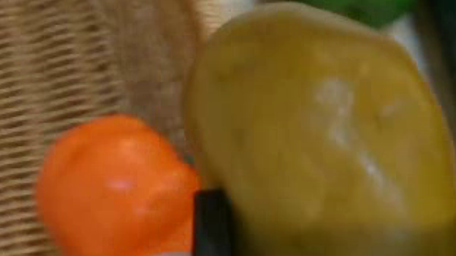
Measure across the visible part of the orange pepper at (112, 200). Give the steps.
Real size ≈ 5.6 cm
Edges: (54, 239), (179, 158)
Apparent size = √((179 - 54)² + (239 - 158)²) = 149 px
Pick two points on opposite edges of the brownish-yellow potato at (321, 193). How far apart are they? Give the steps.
Real size ≈ 4.6 cm
Edges: (238, 222), (452, 148)
Apparent size = √((452 - 238)² + (222 - 148)²) = 226 px
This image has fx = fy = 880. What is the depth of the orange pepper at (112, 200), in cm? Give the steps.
Distance from the camera = focal length · real size / apparent size = 880 · 5.6 / 149 = 33.1 cm
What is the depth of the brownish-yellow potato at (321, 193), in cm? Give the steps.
Distance from the camera = focal length · real size / apparent size = 880 · 4.6 / 226 = 17.9 cm
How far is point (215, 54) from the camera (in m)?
0.192
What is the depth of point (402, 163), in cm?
16.9
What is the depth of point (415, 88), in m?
0.180
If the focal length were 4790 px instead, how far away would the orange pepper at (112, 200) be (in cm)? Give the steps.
Distance from the camera = focal length · real size / apparent size = 4790 · 5.6 / 149 = 180.0 cm
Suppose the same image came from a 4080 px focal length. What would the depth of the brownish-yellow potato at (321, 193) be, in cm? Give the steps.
Distance from the camera = focal length · real size / apparent size = 4080 · 4.6 / 226 = 83.0 cm
